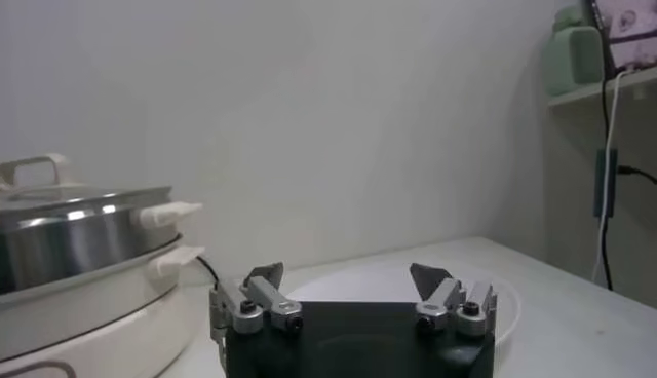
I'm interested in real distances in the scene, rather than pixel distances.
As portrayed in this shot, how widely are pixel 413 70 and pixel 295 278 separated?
49.5 cm

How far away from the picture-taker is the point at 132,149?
0.620 meters

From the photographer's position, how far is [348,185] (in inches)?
27.84

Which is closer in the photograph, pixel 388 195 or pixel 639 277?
pixel 388 195

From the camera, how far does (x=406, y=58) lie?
27.77 inches

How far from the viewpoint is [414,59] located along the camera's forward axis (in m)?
0.709

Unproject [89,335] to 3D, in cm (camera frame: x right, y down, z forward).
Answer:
(-23.8, 14.2, 32.6)

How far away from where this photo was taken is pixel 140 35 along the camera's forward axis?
60.2 cm

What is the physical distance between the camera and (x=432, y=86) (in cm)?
72.3

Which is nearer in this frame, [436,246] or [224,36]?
[224,36]

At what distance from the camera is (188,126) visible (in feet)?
2.087

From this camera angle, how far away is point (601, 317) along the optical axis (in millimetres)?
375

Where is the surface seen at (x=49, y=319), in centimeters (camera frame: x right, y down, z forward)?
(-26.2, 12.0, 30.9)

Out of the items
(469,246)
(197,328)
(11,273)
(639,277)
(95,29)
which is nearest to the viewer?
(11,273)

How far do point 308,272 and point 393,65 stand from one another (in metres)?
0.464

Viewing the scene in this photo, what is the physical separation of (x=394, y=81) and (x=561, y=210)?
520 millimetres

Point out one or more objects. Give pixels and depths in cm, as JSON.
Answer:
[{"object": "steamer", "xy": [72, 236], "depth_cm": 31.9}]

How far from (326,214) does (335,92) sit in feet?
0.816
